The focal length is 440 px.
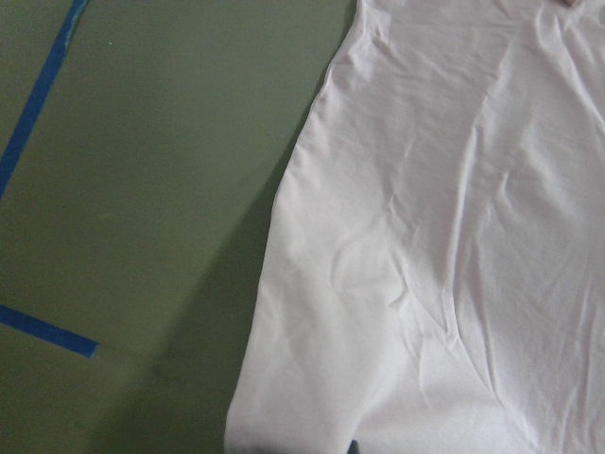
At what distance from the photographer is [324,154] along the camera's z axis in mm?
277

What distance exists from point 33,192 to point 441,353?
26.9 centimetres

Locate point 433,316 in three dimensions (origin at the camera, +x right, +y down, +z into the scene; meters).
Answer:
(0.081, 0.054, 0.273)

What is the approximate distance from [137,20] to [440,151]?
21.0cm

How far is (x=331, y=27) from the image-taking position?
0.282 metres

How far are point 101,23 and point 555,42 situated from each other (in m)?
0.293

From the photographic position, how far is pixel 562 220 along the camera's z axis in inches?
10.98

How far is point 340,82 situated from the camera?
0.281 metres

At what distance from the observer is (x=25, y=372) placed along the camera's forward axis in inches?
10.32

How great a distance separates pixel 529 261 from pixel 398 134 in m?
0.115

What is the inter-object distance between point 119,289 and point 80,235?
0.133 feet

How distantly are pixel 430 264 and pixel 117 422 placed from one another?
213mm

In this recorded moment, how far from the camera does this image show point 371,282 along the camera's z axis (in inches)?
10.72

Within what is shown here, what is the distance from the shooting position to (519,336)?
10.77 inches

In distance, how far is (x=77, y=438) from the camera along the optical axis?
26.1cm

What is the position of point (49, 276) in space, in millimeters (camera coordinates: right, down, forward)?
(-153, 28, 266)

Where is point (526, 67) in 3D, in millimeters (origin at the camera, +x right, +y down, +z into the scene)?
(145, -105, 285)

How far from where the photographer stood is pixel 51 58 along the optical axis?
273mm
